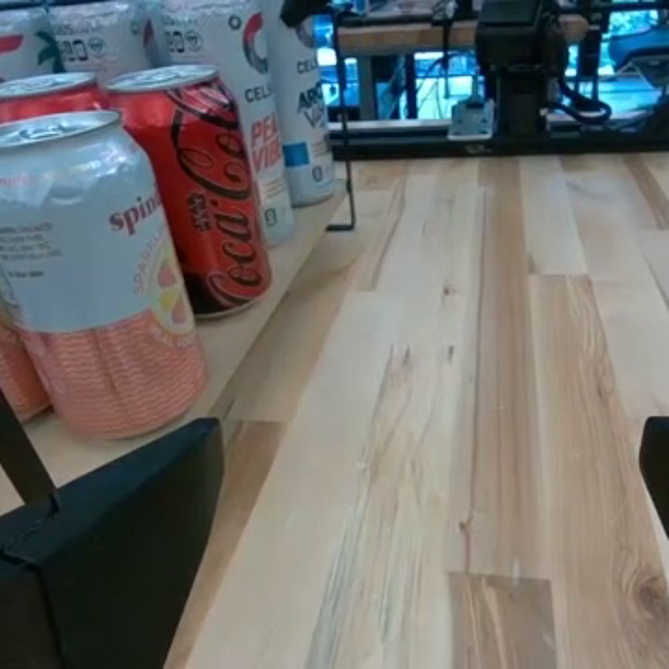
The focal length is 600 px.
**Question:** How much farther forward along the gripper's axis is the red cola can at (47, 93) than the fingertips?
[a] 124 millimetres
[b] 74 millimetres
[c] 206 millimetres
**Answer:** [c] 206 millimetres

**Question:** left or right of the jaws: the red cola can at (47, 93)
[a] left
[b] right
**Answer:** [a] left

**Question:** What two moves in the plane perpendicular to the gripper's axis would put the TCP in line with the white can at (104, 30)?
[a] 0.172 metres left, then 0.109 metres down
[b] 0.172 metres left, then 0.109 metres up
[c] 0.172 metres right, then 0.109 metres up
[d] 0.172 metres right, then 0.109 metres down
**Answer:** [b] 0.172 metres left, then 0.109 metres up

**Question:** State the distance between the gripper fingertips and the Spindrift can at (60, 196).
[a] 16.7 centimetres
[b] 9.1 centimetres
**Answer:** [a] 16.7 centimetres

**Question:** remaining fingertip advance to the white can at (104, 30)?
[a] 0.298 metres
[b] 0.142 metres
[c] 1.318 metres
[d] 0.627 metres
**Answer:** [a] 0.298 metres

